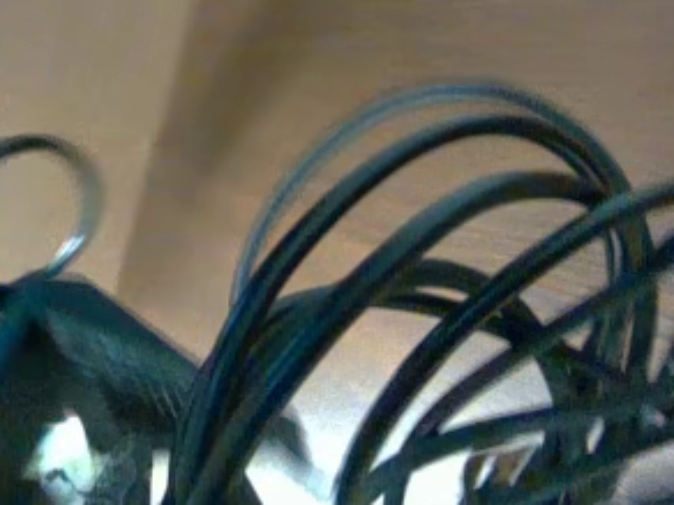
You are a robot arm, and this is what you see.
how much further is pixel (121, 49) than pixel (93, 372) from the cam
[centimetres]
roughly 75.0 cm
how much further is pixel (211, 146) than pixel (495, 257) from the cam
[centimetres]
roughly 43.5 cm
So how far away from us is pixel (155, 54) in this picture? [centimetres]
roughly 96.7 cm
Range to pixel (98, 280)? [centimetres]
roughly 99.9 cm
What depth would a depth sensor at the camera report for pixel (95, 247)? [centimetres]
roughly 98.6 cm
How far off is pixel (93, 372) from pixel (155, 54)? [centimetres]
roughly 85.0 cm
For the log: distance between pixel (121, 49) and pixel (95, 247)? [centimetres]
roughly 27.0 cm
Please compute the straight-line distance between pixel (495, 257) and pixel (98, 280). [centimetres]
roughly 72.1 cm
